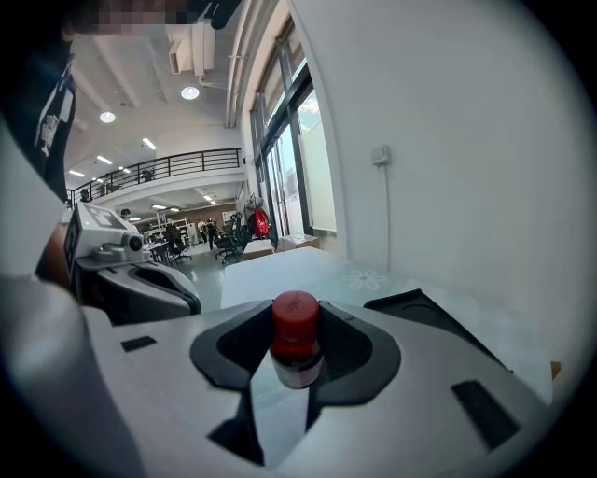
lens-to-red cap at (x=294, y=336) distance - 8cm.
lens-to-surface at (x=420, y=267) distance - 50cm.
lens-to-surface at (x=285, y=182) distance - 241cm.
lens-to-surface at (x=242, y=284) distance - 56cm.
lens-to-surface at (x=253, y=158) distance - 397cm.
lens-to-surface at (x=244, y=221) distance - 345cm.
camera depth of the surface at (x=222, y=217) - 522cm.
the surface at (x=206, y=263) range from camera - 346cm.
